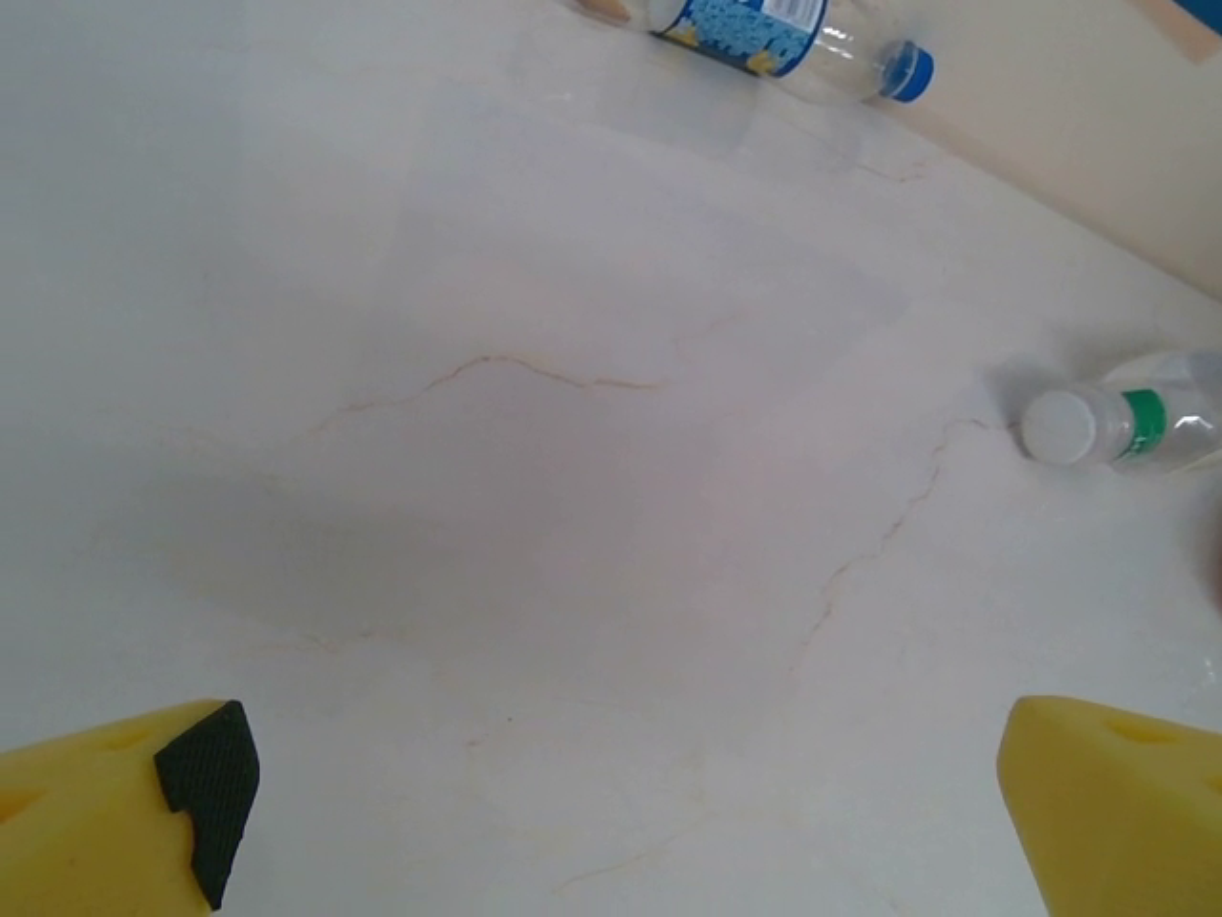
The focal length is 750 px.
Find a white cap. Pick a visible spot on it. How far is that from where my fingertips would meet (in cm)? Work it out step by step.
Where the fingertips would meet: pixel (624, 737), depth ~ 9.4 cm
White cap: pixel (1072, 425), depth ~ 35.6 cm
Forward = object depth - fingertip depth = 35.6 - 9.4 = 26.2 cm
Right of the fingertips ~ 21.8 cm
Down from the fingertips ~ -5.0 cm
Distance = sqrt(forward**2 + right**2 + down**2) = sqrt(26.2**2 + 21.8**2 + (-5.0)**2) = 34.4 cm
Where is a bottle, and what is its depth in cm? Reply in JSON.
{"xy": [825, 48], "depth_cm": 42.6}
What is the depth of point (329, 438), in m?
0.228
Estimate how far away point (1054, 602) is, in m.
0.343
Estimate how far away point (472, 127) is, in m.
0.315
